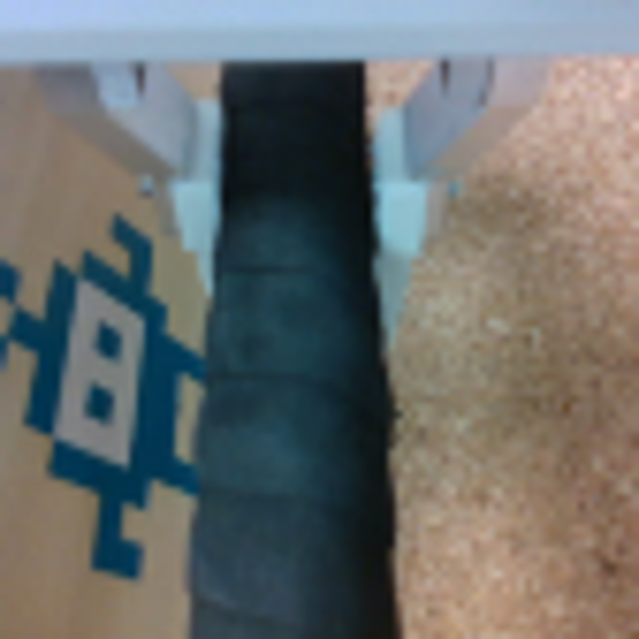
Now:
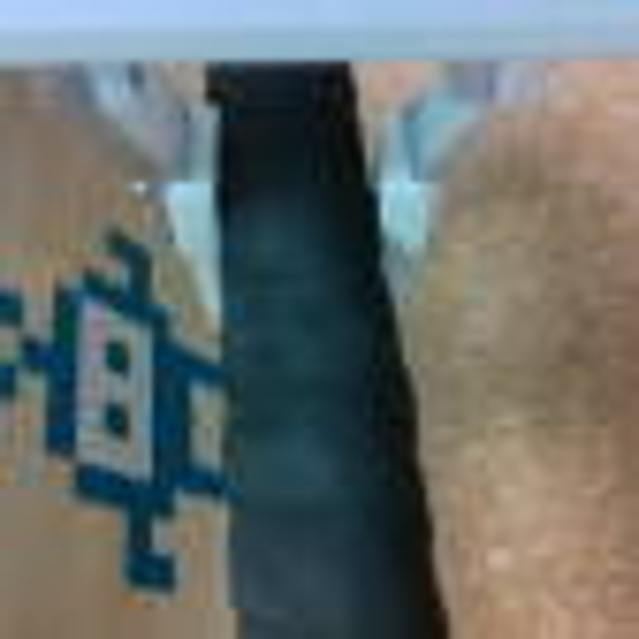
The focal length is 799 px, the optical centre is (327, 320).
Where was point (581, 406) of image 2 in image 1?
out of view
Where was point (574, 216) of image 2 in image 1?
out of view
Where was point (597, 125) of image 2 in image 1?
out of view
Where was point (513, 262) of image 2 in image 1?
out of view
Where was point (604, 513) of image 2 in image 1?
out of view
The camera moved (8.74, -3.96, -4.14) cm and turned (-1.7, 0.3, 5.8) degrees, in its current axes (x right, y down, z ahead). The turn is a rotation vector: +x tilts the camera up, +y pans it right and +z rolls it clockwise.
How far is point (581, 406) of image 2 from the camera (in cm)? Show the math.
In image 1: out of view, so can't triangulate
Estimated depth ≈ 24.1 cm
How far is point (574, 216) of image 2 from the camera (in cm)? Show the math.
In image 1: out of view, so can't triangulate
Estimated depth ≈ 26.4 cm
